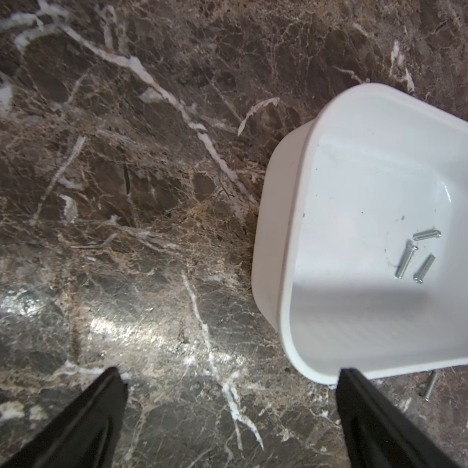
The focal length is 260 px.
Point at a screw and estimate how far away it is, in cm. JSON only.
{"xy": [420, 273], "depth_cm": 26.6}
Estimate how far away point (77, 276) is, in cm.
15.9
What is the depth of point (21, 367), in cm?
15.5
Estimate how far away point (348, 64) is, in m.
0.209
